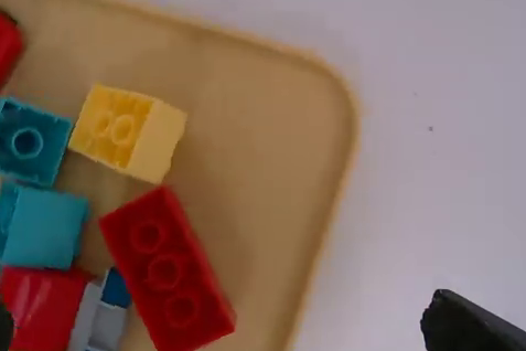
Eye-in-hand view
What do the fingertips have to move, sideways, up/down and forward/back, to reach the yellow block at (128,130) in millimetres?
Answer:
Left by 36 mm, up by 2 mm and forward by 99 mm.
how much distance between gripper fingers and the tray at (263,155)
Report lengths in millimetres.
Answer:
110 mm.
